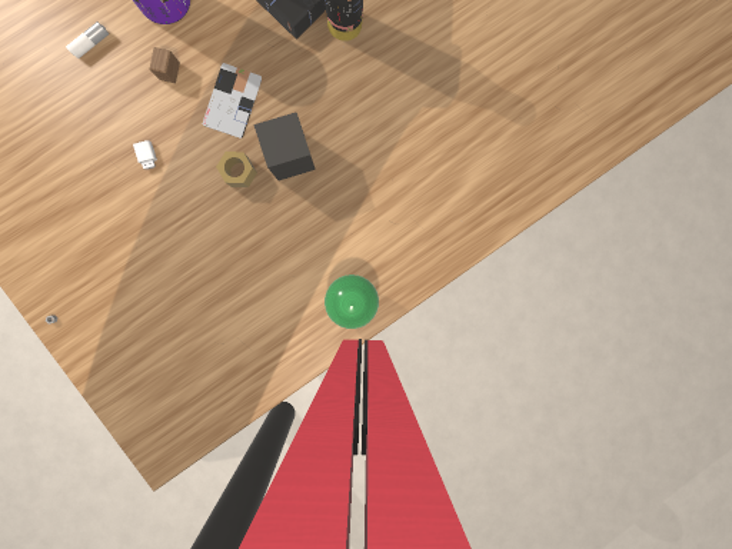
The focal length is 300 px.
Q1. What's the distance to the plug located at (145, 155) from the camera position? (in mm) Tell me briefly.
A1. Around 384 millimetres.

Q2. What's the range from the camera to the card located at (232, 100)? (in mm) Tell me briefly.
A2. Its depth is about 397 millimetres.

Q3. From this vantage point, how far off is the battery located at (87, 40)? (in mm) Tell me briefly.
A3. 376 millimetres, roughly.

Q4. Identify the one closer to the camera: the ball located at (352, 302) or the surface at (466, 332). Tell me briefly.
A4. The closer one is the ball located at (352, 302).

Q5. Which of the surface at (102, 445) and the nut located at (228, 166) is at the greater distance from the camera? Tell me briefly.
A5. The surface at (102, 445) is deeper.

